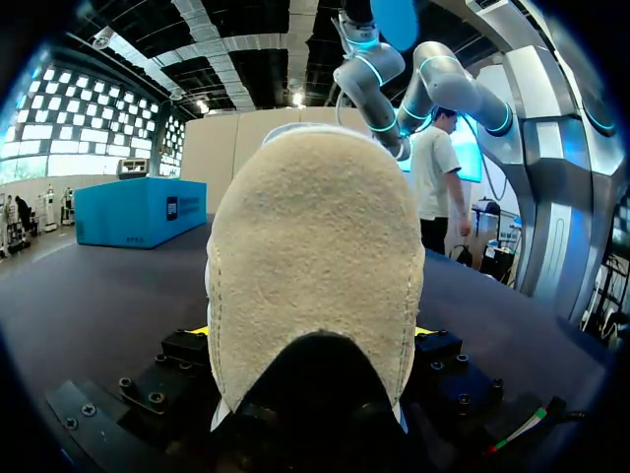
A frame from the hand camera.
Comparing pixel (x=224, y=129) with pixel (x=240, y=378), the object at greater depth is pixel (x=224, y=129).
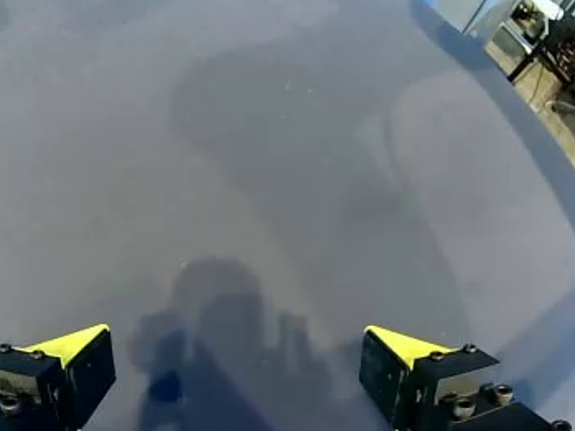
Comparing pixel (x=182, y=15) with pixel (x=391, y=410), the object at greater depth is pixel (x=182, y=15).
